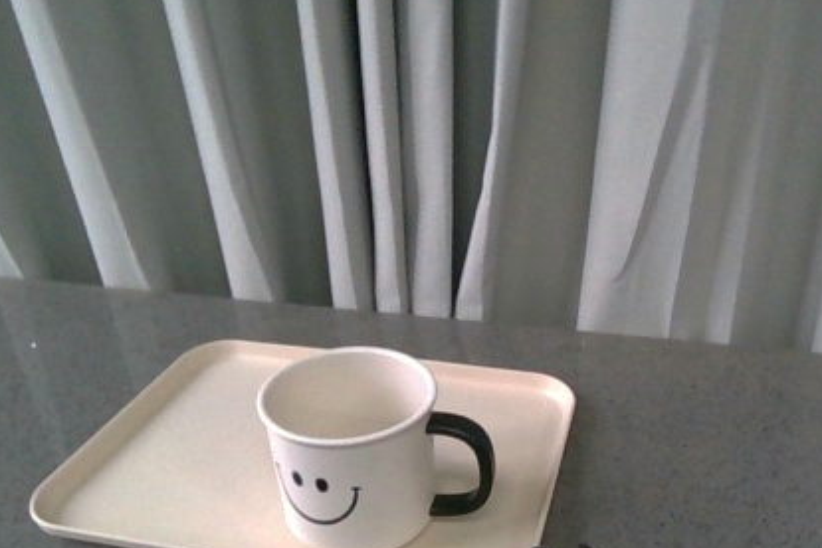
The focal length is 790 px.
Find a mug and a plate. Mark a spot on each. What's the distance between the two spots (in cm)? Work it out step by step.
Mug: pixel (351, 450), depth ≈ 37.8 cm
Plate: pixel (165, 465), depth ≈ 50.8 cm
Difference in the image plane ≈ 14.6 cm
Depth difference = 50.8 - 37.8 = 13.0 cm
Distance = sqrt(difference in the image plane^2 + depth difference^2) = sqrt(14.6^2 + 13.0^2) = 19.5 cm
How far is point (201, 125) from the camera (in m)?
0.628
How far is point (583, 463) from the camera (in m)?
0.511
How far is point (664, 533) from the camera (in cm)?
45.4
